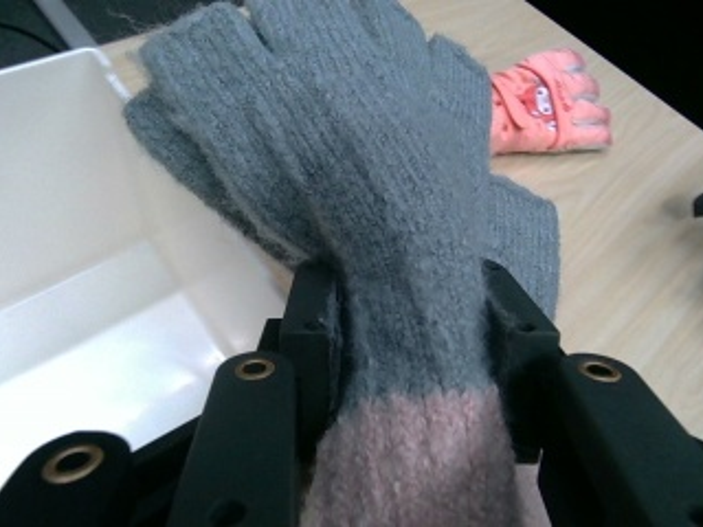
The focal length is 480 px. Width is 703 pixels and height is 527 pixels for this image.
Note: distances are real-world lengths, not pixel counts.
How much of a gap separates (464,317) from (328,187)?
3.5 centimetres

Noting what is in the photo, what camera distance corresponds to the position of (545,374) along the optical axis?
0.248 ft

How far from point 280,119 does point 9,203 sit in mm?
219

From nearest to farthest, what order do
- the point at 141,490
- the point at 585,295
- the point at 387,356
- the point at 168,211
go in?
the point at 141,490 < the point at 387,356 < the point at 168,211 < the point at 585,295

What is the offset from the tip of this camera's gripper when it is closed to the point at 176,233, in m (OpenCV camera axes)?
(-0.113, -0.025, 0.168)

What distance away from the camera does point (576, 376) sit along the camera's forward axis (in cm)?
7.0

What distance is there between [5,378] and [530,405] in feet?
0.983

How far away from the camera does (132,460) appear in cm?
5.9

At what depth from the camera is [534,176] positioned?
1.453 ft

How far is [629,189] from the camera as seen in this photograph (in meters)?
0.456

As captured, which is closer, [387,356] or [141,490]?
[141,490]

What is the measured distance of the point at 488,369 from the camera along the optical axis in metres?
0.082

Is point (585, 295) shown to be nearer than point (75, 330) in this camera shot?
No

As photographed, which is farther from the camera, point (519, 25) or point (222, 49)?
point (519, 25)

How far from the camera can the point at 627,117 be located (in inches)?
20.30

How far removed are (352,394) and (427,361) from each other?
0.014 meters

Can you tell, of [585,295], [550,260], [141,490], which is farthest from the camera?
[585,295]

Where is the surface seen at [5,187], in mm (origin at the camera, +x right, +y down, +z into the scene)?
(-171, -37, 235)

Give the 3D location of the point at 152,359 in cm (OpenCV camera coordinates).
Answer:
(-12.1, 5.8, 29.0)

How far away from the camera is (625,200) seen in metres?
0.446

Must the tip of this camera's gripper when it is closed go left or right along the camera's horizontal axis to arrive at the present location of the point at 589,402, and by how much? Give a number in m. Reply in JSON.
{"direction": "right", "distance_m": 0.021}

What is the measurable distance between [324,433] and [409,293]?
28 millimetres

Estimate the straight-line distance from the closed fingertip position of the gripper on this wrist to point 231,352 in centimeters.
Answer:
20.7

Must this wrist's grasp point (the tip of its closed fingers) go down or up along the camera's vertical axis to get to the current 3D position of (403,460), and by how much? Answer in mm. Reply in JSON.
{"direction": "down", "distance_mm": 24}

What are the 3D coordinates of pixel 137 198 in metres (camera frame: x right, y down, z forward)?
(-0.130, -0.039, 0.290)

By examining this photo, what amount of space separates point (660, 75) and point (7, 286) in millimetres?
748

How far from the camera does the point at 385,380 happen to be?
81 mm
